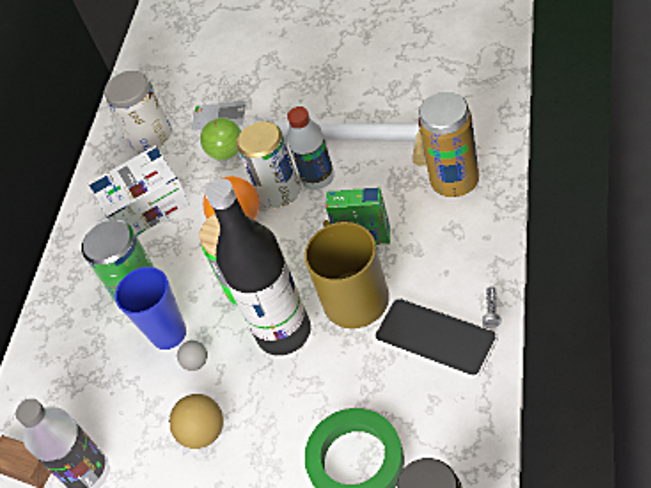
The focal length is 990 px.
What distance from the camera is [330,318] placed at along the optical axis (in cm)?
129.7

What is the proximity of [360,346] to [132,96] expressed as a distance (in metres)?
0.525

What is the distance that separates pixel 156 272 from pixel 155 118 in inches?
13.14

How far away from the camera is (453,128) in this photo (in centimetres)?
126.9

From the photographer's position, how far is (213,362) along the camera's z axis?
130.5cm

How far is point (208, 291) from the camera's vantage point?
137.5cm

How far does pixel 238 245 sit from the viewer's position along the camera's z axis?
112.3cm

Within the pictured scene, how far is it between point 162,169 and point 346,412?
47.4 cm

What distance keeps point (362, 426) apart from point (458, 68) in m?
0.617

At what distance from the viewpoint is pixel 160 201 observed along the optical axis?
1.439m

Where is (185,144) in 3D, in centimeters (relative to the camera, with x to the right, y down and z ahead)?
(-22.1, -15.7, 155.3)

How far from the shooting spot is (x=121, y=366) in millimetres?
1331

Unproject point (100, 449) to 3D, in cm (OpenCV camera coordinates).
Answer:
(-28.0, 25.6, 123.6)

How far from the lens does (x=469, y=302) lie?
1.280m

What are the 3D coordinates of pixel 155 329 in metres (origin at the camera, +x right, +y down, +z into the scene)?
(-0.220, 0.110, 1.278)

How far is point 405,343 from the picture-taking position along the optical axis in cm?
125.4
